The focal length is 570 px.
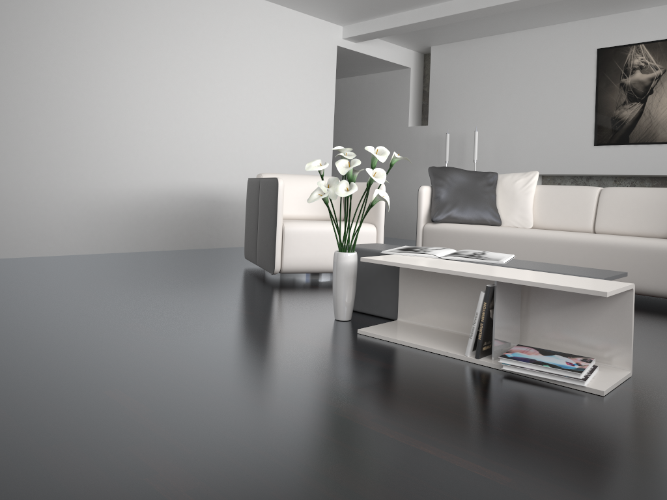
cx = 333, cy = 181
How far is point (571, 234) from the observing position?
364 centimetres

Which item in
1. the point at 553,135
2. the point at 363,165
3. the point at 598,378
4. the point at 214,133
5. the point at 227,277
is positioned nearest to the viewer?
the point at 598,378

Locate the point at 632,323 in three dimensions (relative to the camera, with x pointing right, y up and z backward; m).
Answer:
(1.01, -0.48, -1.94)

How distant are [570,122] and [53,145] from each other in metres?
4.96

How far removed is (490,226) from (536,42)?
312cm

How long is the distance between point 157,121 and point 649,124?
15.1 feet

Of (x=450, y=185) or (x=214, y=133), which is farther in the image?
(x=214, y=133)

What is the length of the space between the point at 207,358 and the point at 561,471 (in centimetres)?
116

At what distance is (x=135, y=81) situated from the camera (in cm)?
485

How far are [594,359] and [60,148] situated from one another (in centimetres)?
398

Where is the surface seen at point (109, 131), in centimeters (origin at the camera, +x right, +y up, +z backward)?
(-184, 41, -470)

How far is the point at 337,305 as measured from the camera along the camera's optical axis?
8.52 ft

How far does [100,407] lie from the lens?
148 centimetres

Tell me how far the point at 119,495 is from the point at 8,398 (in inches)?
25.3

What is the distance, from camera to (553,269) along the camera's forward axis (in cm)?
226

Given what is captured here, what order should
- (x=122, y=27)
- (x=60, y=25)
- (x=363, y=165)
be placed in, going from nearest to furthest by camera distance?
(x=60, y=25)
(x=122, y=27)
(x=363, y=165)

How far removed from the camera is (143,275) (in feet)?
12.0

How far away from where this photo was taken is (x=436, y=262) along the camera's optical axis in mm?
2338

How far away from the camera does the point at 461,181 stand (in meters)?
4.46

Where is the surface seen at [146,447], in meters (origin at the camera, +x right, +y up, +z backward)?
(-0.41, -0.59, -1.27)

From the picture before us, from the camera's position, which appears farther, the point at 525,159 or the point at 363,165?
the point at 363,165

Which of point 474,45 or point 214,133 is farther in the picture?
point 474,45

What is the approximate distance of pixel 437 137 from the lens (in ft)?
23.8
